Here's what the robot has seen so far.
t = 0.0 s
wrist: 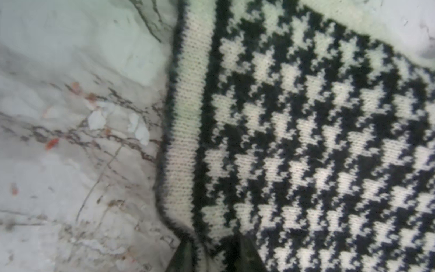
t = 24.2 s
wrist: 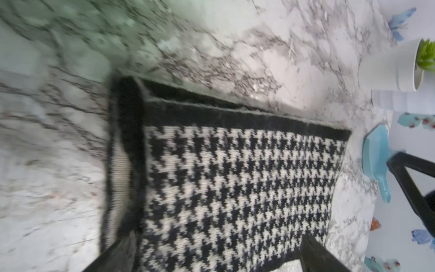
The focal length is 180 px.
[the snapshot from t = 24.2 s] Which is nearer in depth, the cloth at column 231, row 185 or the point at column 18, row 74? point at column 18, row 74
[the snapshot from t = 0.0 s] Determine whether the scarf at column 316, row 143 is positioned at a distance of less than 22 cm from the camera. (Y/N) Y.
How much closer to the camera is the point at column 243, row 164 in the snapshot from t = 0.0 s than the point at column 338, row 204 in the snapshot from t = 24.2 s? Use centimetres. 33.4
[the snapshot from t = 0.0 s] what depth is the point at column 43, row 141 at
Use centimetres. 7.2
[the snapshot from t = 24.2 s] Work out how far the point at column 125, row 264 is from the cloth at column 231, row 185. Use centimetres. 12.2
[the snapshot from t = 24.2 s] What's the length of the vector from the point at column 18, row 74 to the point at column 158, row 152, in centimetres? 9.7
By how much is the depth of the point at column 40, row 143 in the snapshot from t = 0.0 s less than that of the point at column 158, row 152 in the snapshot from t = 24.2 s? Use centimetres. 6.7
